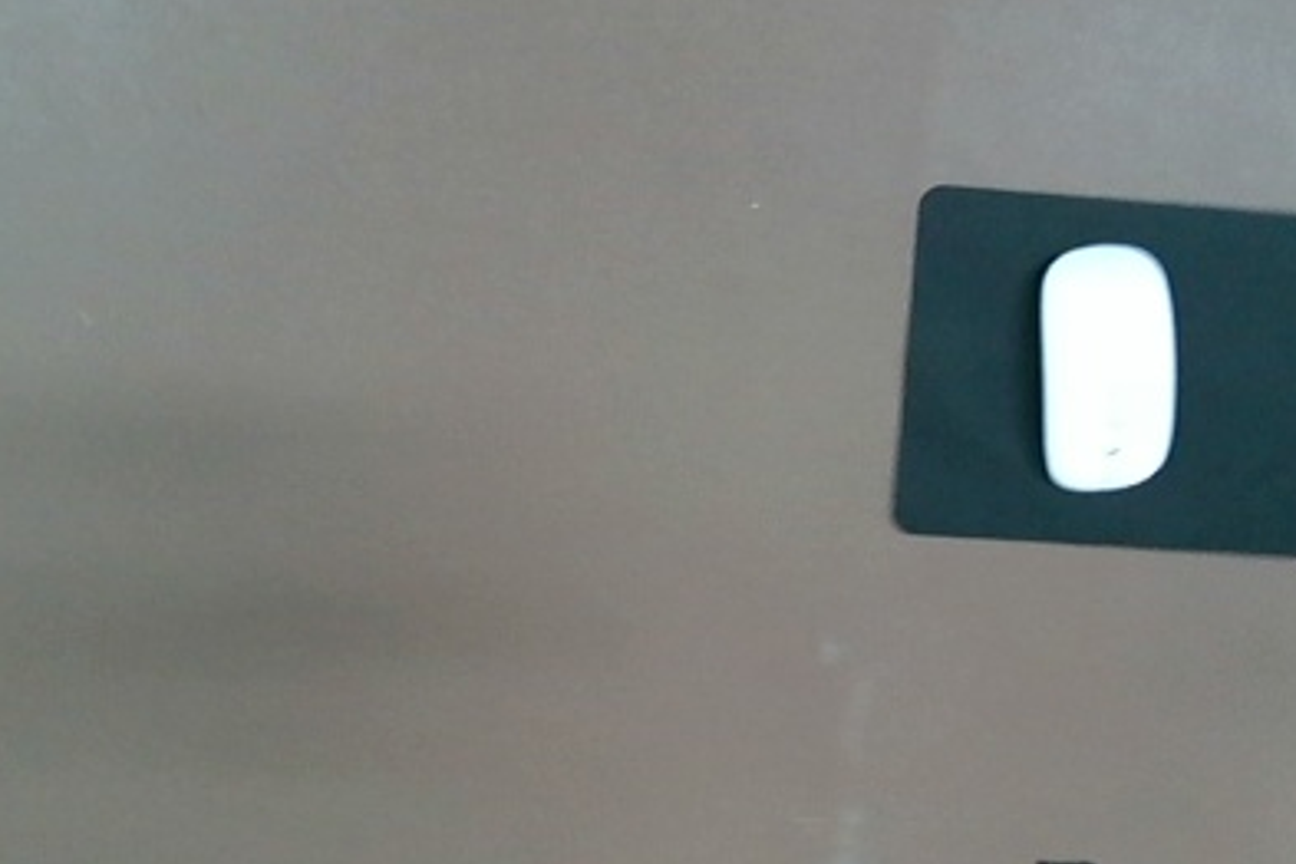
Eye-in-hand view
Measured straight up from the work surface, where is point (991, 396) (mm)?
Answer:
0
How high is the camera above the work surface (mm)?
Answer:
580
